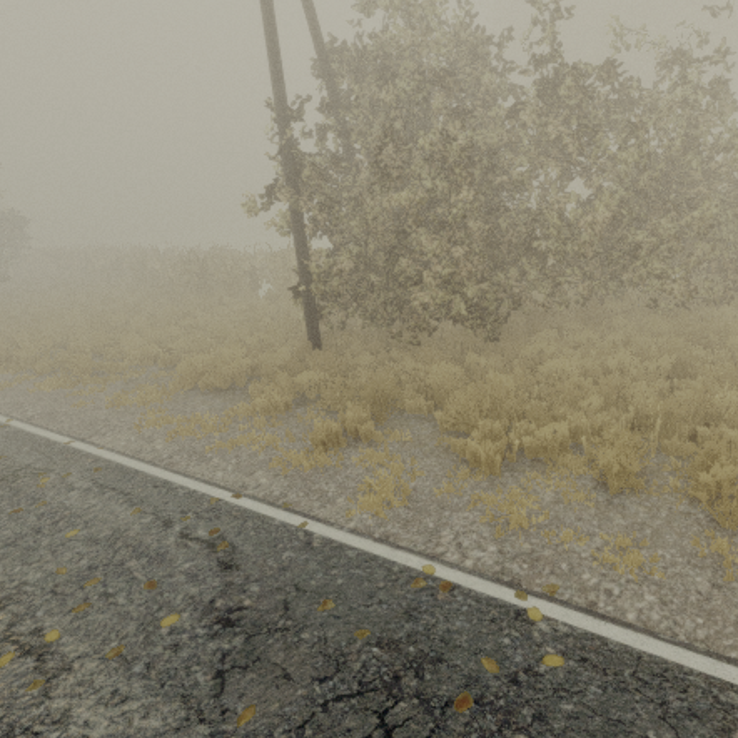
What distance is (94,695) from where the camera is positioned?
412 centimetres

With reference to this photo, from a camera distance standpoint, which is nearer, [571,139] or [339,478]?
[339,478]

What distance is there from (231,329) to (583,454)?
10886 mm

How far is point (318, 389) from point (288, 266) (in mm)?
9534

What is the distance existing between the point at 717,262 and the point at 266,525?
445 inches

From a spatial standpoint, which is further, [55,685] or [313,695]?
[55,685]

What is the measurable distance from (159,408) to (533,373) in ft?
23.0

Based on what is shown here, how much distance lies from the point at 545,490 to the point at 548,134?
6.83 metres

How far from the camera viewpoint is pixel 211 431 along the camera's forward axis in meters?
9.18

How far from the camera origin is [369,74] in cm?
1183

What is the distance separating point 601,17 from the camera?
1317 inches

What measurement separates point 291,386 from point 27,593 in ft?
17.2

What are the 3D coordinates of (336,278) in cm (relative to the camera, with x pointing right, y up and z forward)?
(-63, 190, 1140)

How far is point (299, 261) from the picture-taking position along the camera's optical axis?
11.4m

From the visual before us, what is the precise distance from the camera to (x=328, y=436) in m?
7.98

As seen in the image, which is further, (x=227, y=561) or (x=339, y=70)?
(x=339, y=70)

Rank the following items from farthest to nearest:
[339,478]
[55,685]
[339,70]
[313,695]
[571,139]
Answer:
[339,70], [571,139], [339,478], [55,685], [313,695]

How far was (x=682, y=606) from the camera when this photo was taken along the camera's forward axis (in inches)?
166

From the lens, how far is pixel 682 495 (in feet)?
18.5

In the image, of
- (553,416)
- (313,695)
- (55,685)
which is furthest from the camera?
(553,416)

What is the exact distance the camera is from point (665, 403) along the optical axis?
6.78 meters

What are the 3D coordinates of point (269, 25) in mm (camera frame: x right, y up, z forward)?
(-1772, 6294, 10244)

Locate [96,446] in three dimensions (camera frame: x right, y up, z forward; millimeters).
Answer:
(-4343, -1264, 8956)
